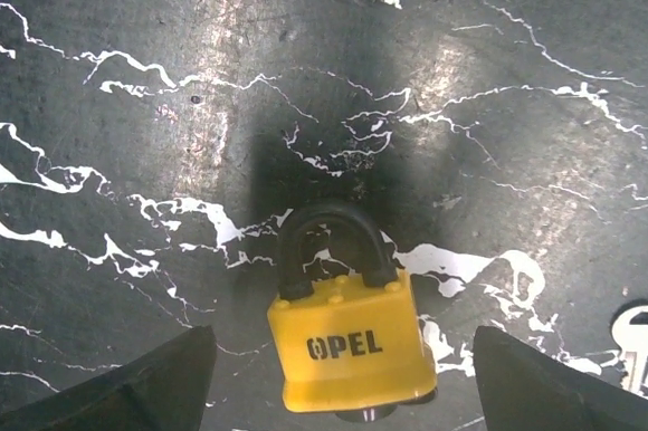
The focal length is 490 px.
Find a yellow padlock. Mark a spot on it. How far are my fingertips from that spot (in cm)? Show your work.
Where the fingertips would meet: pixel (323, 330), depth ≈ 14.9 cm
Yellow padlock: pixel (356, 360), depth ≈ 14.3 cm
Ahead = object depth - fingertip depth = 14.3 - 14.9 = -0.6 cm
Right of the fingertips ≈ 1.0 cm
Down from the fingertips ≈ 0.8 cm
Straight-line distance = √(ahead² + right² + down²) = √((-0.6)² + 1.0² + 0.8²) = 1.4 cm
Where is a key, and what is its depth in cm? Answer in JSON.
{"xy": [632, 335], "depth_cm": 17.0}
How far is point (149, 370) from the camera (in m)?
0.103
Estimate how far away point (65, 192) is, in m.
0.152
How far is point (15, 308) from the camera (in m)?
0.170
